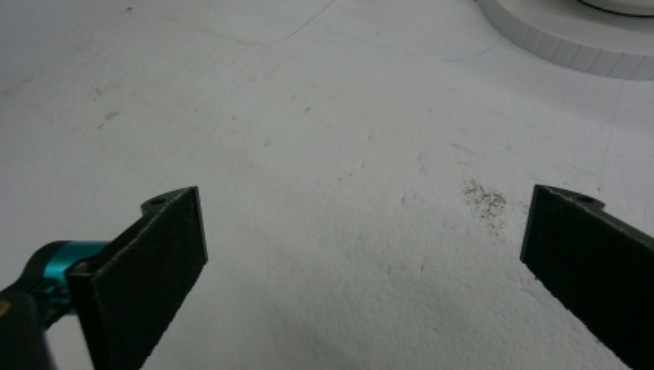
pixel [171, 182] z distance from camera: 175 millimetres
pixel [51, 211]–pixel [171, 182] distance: 64 millimetres
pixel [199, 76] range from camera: 227 millimetres
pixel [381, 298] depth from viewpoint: 131 millimetres
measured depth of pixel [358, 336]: 124 millimetres
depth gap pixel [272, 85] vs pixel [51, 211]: 41 millimetres
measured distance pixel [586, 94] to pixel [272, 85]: 181 millimetres
